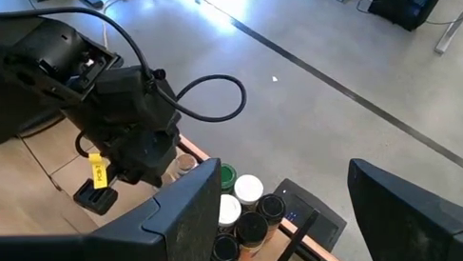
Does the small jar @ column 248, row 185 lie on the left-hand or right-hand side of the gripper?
left
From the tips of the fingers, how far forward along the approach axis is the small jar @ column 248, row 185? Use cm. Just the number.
31.3
